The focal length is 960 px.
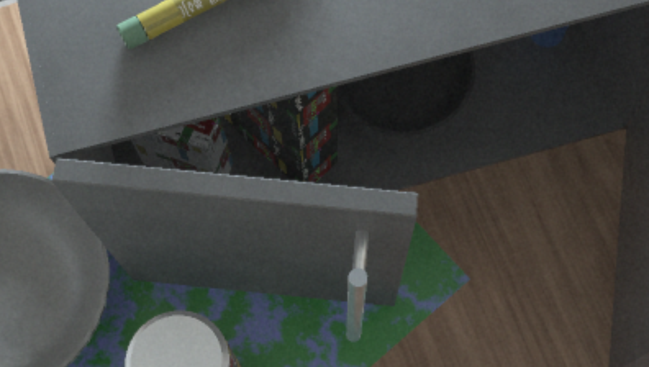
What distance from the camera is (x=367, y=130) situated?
2.578 ft

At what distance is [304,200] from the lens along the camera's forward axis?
530 millimetres

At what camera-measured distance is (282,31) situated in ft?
1.86

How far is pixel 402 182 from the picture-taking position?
2.526 feet

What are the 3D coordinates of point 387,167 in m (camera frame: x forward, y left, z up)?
(0.775, -0.051, 0.013)

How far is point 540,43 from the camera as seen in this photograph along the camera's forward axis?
80.6cm

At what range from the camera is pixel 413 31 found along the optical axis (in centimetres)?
56.5

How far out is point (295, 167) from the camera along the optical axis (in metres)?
0.73

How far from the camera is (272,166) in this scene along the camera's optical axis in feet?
2.55

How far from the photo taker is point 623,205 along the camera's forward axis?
75.3cm
